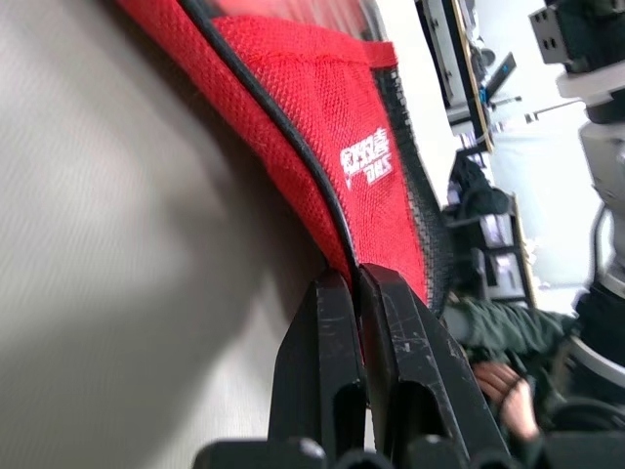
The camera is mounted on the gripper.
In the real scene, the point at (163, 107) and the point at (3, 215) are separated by 41 mm, point to point.
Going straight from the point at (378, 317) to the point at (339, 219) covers 28 mm.
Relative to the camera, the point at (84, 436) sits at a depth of 70 mm.
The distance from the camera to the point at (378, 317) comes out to 73 mm.
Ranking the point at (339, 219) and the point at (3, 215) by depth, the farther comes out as the point at (339, 219).
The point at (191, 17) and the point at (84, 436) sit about 83 mm from each other.
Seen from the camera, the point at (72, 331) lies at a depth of 71 mm.
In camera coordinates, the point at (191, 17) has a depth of 76 mm.
